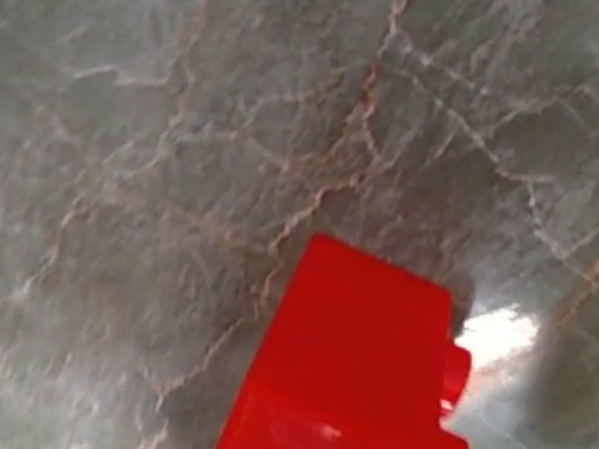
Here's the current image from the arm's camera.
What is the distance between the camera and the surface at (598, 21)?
7.5 cm
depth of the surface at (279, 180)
9.2 cm
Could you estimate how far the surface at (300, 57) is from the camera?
8.4 cm
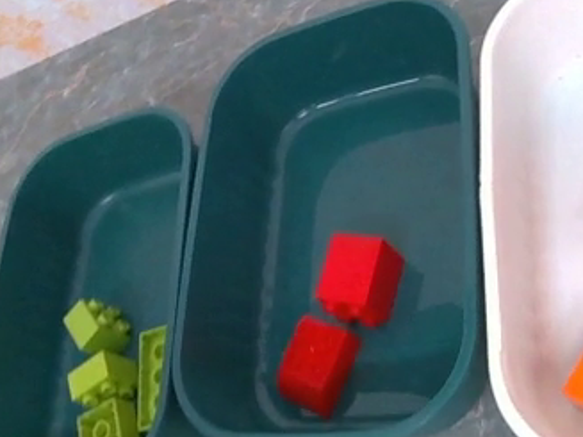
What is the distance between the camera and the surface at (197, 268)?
39.0 cm
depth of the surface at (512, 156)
34.3 cm
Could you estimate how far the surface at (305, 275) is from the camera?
42.3 cm
